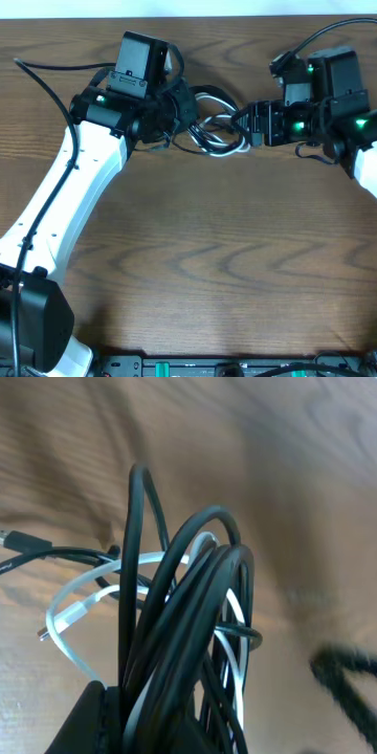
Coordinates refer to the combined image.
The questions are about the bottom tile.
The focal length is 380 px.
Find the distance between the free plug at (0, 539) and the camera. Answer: 0.240 m.
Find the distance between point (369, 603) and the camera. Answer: 0.568 m.
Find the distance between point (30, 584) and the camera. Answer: 0.256 m.
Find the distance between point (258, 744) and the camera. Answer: 0.434 m.
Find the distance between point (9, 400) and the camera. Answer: 0.240 m.
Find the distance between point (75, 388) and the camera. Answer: 0.270 m.
